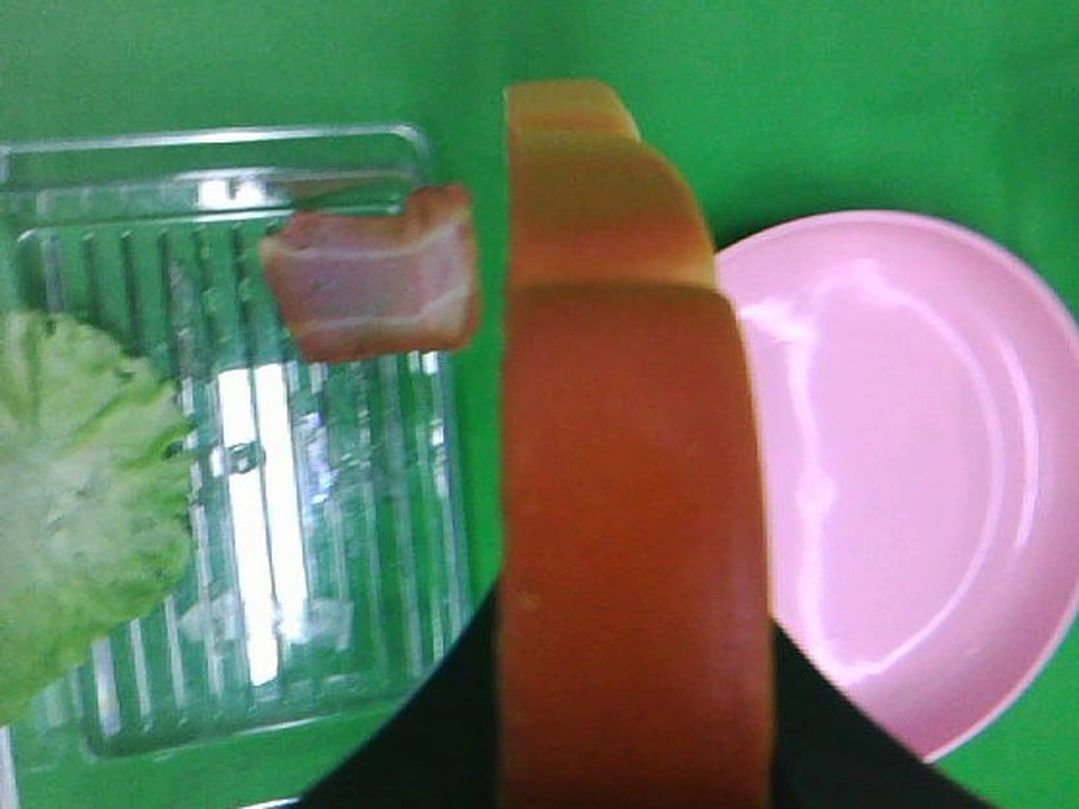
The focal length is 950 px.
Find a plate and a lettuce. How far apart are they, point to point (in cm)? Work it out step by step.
Plate: pixel (931, 397), depth ≈ 36.9 cm
Lettuce: pixel (97, 480), depth ≈ 30.6 cm
Difference across the image ≈ 28.9 cm
Depth difference = 36.9 − 30.6 = 6.3 cm
Straight-line distance = √(difference across the image² + depth difference²) = √(28.9² + 6.3²) = 29.6 cm
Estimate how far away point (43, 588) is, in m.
0.293
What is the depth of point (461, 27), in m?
0.322
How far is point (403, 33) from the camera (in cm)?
31.8
